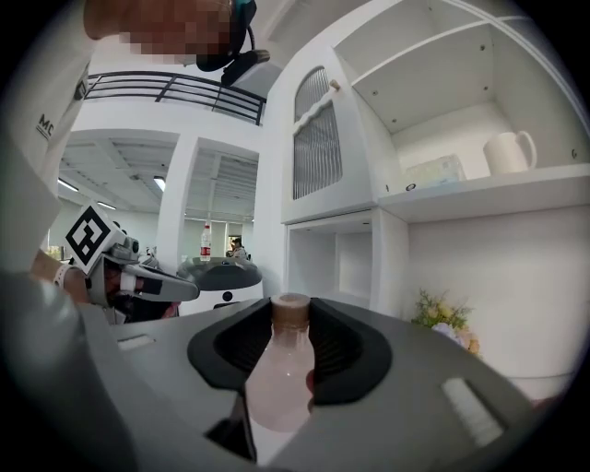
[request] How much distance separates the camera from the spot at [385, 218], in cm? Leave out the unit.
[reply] 21.8
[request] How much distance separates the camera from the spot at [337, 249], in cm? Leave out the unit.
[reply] 54.6
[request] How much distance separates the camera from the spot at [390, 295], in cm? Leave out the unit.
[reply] 22.0
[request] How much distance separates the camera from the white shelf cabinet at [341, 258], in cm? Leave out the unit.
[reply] 54.0
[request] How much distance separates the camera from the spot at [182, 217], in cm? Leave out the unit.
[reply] 117.5
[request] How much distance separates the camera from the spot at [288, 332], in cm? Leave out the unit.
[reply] 9.2
